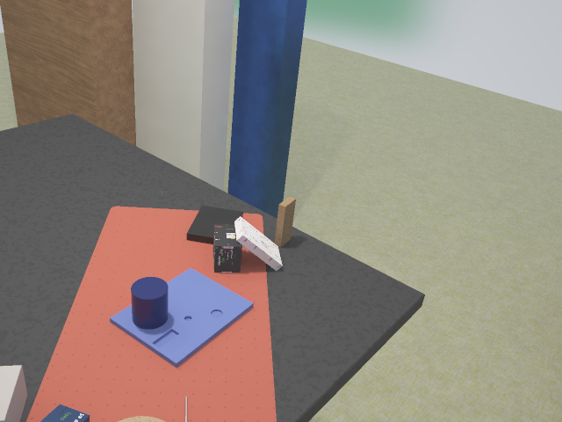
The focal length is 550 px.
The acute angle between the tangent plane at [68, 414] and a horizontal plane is 12 degrees.
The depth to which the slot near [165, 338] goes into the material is 0.2 in.
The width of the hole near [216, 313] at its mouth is 0.7 in.
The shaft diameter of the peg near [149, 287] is 2.0 in.
